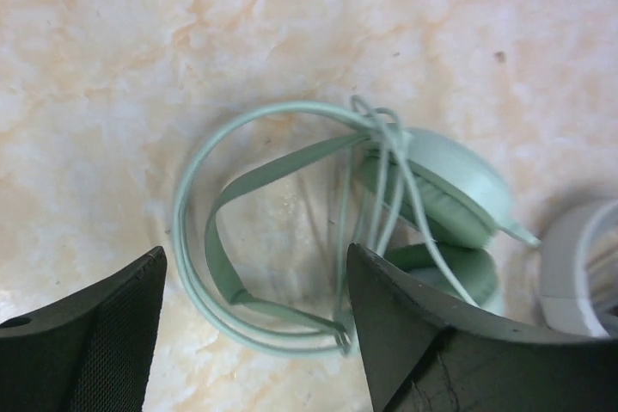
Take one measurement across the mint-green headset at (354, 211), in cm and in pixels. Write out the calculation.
Actual size ≈ 21.6 cm
Edge pixels: (181, 279), (483, 161)
Apparent size = √((483 − 181)² + (279 − 161)²) = 324 px
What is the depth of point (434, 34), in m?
0.324
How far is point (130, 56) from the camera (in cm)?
25.9
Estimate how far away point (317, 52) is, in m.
0.296
